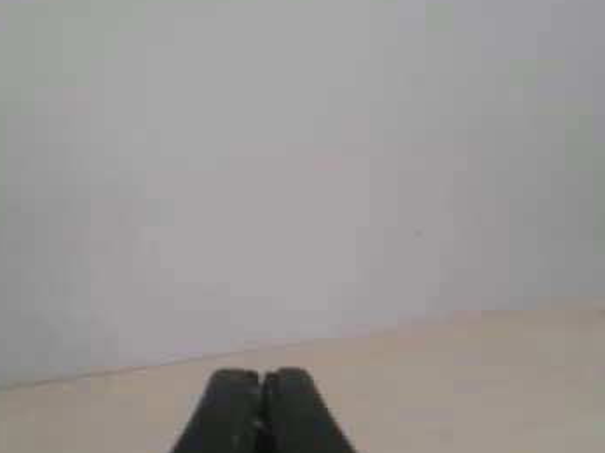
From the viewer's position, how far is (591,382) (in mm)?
603

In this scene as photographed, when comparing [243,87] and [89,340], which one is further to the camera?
[89,340]

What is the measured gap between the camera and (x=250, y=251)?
675mm

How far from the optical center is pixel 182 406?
2.083 feet

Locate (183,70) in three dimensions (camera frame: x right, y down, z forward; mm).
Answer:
(-86, -113, 614)

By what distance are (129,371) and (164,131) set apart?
0.667 feet

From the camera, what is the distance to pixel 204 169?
64.5 centimetres

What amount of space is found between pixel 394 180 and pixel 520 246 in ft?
0.388

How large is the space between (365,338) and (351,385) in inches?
2.87

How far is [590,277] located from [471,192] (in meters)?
0.127

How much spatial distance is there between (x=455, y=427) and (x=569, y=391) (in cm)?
8.6

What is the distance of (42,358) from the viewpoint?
2.283 ft

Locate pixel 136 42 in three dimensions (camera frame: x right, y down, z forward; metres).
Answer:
(-0.118, -0.131, 0.602)

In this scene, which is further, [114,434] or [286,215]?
[286,215]

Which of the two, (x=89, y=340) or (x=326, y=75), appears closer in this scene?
(x=326, y=75)

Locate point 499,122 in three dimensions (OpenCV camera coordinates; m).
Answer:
(0.147, -0.078, 0.653)

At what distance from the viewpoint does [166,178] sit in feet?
2.116

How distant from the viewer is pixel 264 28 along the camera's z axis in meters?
0.608

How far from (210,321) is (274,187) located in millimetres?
126

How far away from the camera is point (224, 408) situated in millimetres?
102

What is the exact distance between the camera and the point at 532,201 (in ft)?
2.233
